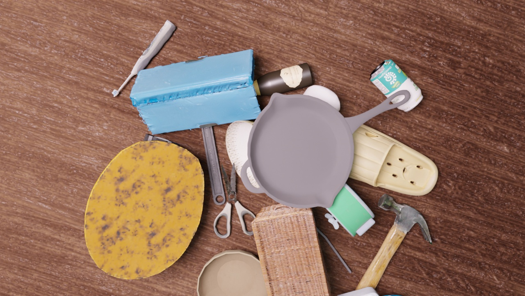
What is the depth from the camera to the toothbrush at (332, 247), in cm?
79.4
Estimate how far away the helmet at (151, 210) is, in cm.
71.8
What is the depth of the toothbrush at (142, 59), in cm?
74.6
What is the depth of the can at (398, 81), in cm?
74.1
